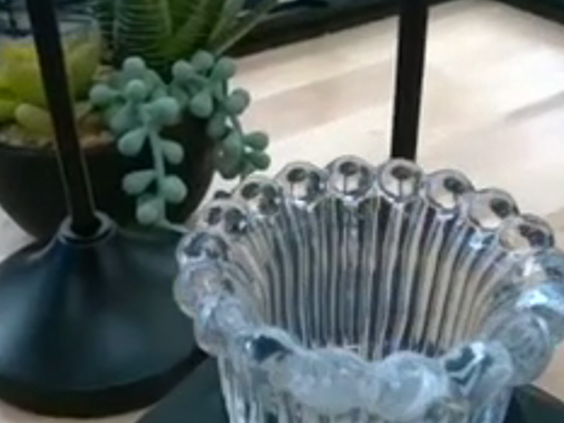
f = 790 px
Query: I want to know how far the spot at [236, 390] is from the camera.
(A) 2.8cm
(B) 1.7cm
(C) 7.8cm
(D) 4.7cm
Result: C
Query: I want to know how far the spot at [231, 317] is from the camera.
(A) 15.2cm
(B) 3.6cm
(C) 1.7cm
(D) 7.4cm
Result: D
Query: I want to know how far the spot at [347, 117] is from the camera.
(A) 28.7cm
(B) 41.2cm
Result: B
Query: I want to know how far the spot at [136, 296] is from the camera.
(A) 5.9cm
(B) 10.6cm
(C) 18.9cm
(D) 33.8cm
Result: C
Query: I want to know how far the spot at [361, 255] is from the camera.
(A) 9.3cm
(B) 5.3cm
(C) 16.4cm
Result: A
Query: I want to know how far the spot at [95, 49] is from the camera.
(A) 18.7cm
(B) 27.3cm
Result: B
